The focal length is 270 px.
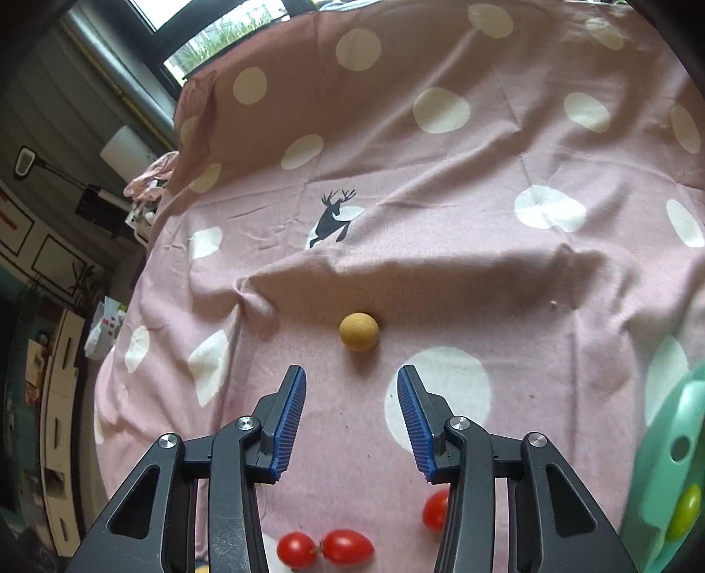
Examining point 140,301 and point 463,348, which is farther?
point 140,301

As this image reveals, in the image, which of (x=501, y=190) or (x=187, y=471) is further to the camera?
(x=501, y=190)

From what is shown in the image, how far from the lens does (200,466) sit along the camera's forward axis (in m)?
0.061

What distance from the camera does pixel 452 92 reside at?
0.232 m

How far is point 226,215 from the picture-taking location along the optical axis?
13.16 inches

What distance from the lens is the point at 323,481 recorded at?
6.09 inches

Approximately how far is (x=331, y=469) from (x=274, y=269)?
0.506 feet

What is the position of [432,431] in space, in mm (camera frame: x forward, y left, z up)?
(73, -24, -39)

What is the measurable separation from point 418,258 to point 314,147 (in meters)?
0.261

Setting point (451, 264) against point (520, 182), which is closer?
point (451, 264)

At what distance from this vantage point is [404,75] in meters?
0.256

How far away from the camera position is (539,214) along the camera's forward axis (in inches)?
6.84

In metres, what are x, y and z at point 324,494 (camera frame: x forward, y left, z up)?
(0.150, 0.018, -0.129)

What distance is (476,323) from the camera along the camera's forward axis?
0.526 ft

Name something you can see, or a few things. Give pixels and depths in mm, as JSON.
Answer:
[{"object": "smaller tan fruit", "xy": [359, 331], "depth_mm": 175}]

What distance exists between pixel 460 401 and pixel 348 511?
0.103 m

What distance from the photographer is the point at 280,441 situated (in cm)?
7.3

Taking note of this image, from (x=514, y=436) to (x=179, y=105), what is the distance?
0.649m
